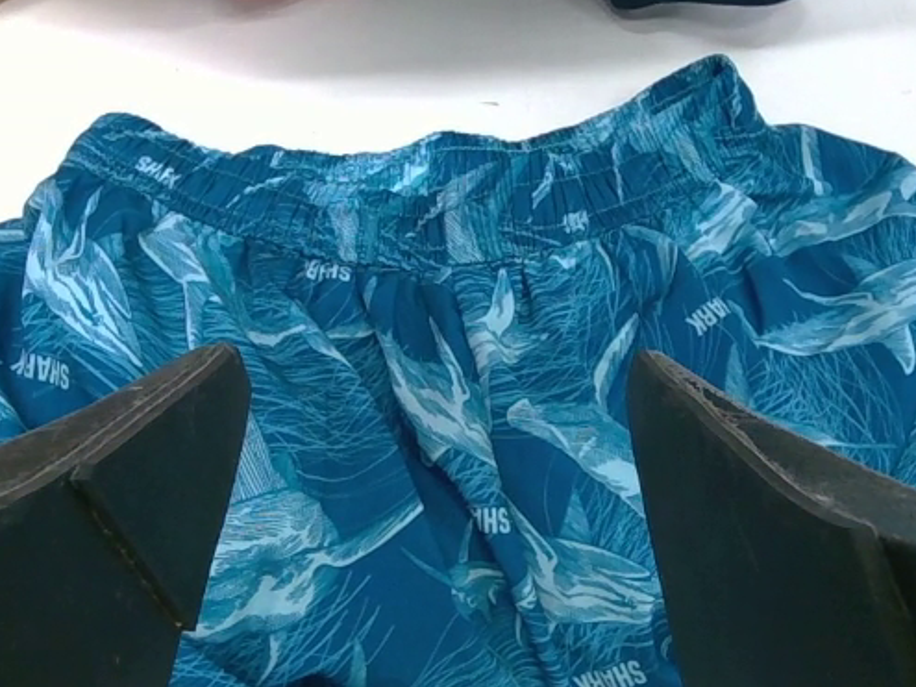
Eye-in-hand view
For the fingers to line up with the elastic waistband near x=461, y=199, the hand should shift 0.004 meters to the right.
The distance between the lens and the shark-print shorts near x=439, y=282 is 0.316 meters.
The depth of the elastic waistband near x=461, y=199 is 0.334 meters.
